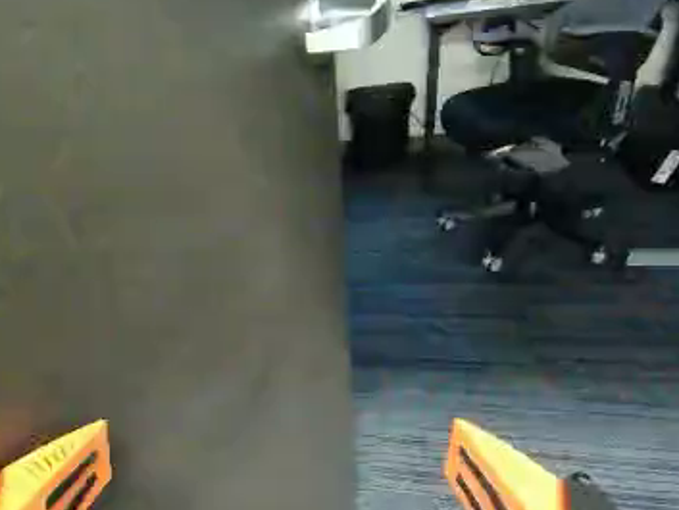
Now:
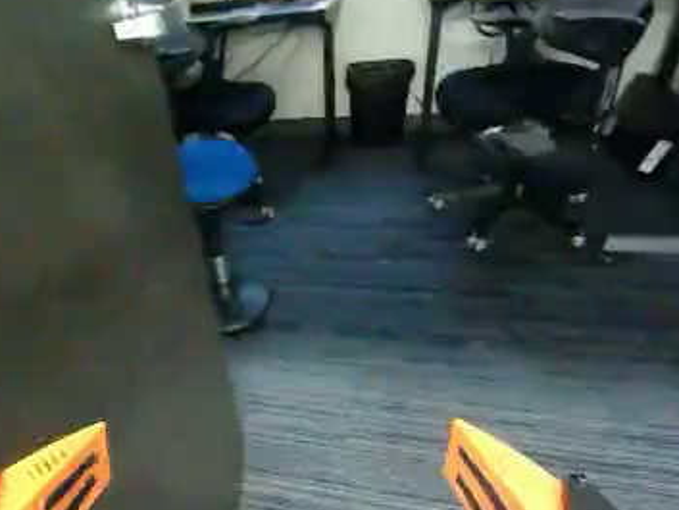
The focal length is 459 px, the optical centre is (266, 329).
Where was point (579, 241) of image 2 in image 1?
[600, 258]
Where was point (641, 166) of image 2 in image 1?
[654, 178]
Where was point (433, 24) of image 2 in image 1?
[432, 47]
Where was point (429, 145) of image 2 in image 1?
[434, 166]
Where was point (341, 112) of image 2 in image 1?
[344, 136]
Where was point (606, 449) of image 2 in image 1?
[645, 480]
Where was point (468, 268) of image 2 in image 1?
[485, 289]
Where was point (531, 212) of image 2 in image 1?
[547, 230]
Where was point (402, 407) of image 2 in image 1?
[425, 441]
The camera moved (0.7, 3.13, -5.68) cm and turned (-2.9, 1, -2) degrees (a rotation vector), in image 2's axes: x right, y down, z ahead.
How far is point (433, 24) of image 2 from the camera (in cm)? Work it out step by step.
Match in image 1: (432, 47)
Lens distortion: small
Corrected for the turn = (432, 47) rotated by (2.9, -1, 2) degrees = (439, 22)
Disparity in x = 439 - 433 = 6 px, too small to triangulate
Estimated depth ~ 234.3 cm
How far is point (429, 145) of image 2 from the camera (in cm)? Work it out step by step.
Match in image 1: (434, 166)
Lens distortion: small
Corrected for the turn = (434, 166) rotated by (2.9, -1, 2) degrees = (434, 146)
Disparity in x = 434 - 429 = 5 px, too small to triangulate
Estimated depth ~ 261.2 cm
